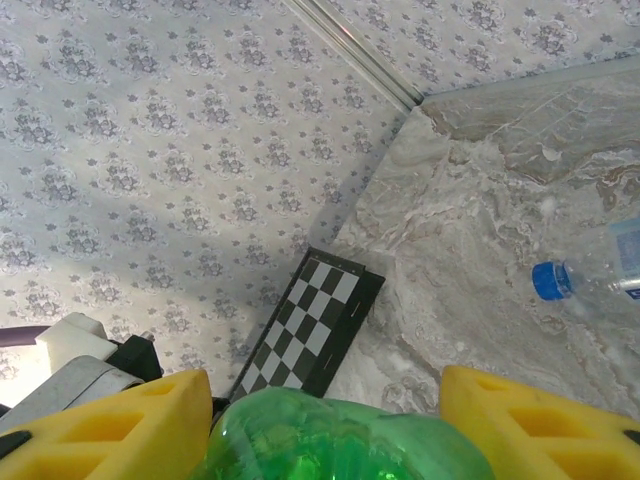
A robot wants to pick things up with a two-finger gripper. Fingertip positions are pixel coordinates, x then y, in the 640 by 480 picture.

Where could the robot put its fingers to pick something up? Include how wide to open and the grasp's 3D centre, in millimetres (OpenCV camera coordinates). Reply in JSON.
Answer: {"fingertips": [[534, 294], [591, 287]], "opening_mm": 46, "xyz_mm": [207, 43, 334]}

